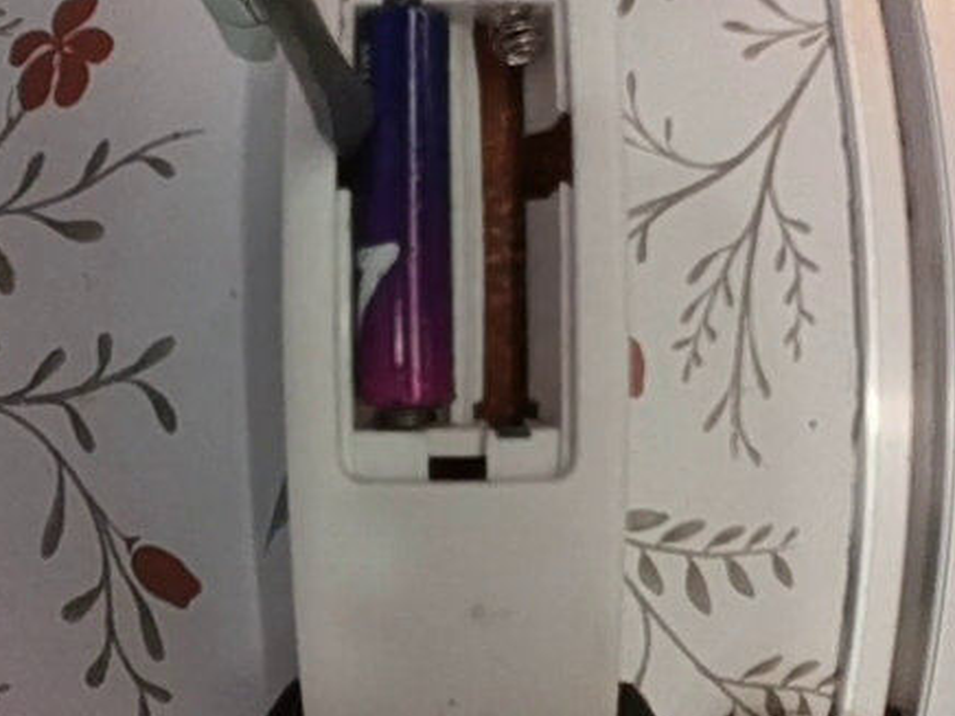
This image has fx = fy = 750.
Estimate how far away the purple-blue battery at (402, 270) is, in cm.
7.8
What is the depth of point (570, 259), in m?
0.075
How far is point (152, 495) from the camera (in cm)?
9.5
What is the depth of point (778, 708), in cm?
10.0
